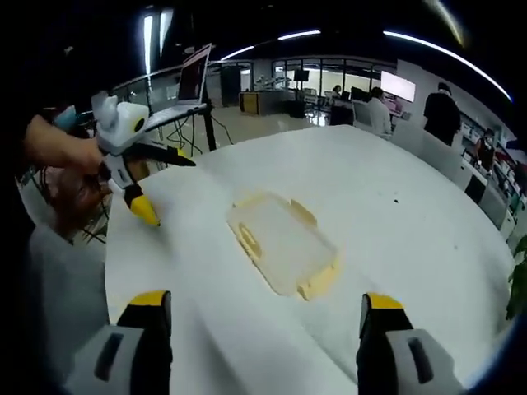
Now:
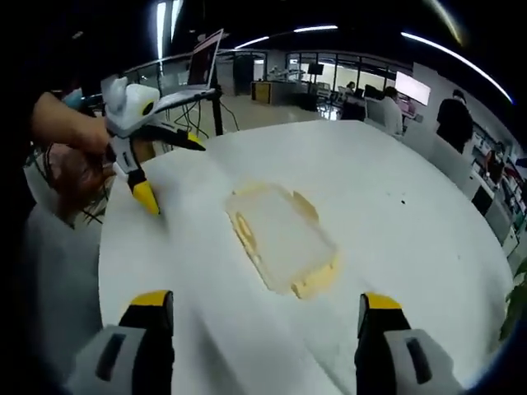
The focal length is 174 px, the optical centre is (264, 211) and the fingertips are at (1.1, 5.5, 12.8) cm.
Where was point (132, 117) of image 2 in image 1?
[124, 133]
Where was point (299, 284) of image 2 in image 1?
[305, 286]
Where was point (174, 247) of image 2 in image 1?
[178, 261]
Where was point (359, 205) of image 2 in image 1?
[354, 208]
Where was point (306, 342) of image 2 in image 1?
[314, 339]
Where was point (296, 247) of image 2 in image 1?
[298, 252]
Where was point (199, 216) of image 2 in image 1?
[201, 230]
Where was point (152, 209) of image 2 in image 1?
[151, 221]
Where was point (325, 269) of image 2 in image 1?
[326, 270]
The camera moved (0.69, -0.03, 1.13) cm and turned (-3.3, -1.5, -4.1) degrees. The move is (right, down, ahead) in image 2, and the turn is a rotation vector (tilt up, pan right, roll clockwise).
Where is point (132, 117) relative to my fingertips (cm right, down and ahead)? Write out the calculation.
Same point in image 1: (124, 133)
Lens distortion: too large to triangulate
Estimated depth ≈ 15.5 cm
Right of the camera ≈ -17.7 cm
Down from the camera ≈ -12.6 cm
Offset = (right, down, depth) - fingertips = (-17.7, -12.6, 15.5) - (1.1, 5.5, 12.8) = (-18.8, -18.1, 2.7) cm
Between the fingers? no
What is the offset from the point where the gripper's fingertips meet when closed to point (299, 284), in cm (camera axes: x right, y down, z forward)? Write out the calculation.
Same point in image 1: (305, 286)
Lens distortion: small
Corrected for the turn = (305, 286) rotated by (3.3, 1.5, 4.1) degrees = (304, 278)
Disparity in y = 278 - 284 = -6 px, too small to triangulate
Estimated depth ≈ 18.4 cm
Right of the camera ≈ 4.0 cm
Down from the camera ≈ 8.4 cm
Offset = (right, down, depth) - fingertips = (4.0, 8.4, 18.4) - (1.1, 5.5, 12.8) = (2.9, 2.9, 5.6) cm
Between the fingers? no
